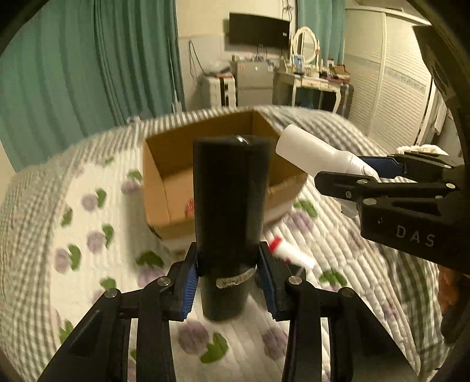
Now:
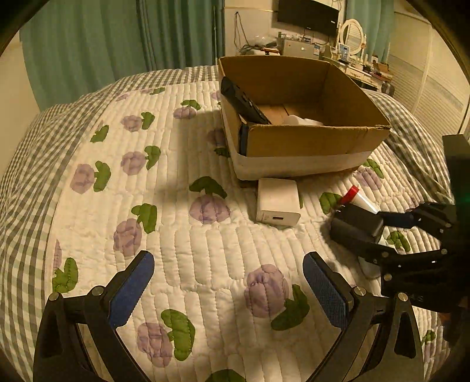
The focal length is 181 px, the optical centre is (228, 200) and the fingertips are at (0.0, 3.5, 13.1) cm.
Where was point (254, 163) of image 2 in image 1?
[173, 244]
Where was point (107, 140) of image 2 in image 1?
[73, 223]
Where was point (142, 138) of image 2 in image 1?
[99, 218]
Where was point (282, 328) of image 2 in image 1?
[207, 361]
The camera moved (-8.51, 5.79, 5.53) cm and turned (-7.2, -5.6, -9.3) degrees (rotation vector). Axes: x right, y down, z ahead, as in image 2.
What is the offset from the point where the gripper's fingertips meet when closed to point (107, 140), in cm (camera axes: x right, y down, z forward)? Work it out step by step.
Match in image 1: (73, 223)
Lens distortion: too large to triangulate
Estimated depth ≈ 22.8 cm
Right of the camera ≈ -18.9 cm
Down from the camera ≈ -9.5 cm
Offset = (right, down, depth) − fingertips = (-18.9, -9.5, 22.8) − (0.0, 3.5, 13.1) = (-18.9, -13.0, 9.7) cm
Is that point where the fingertips would close? no
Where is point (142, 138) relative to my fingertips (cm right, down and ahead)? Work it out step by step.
Match in image 1: (99, 218)
Lens distortion: too large to triangulate
Estimated depth ≈ 25.9 cm
Right of the camera ≈ -14.0 cm
Down from the camera ≈ -10.2 cm
Offset = (right, down, depth) − fingertips = (-14.0, -10.2, 25.9) − (0.0, 3.5, 13.1) = (-14.0, -13.7, 12.8) cm
Is that point where the fingertips would close? no
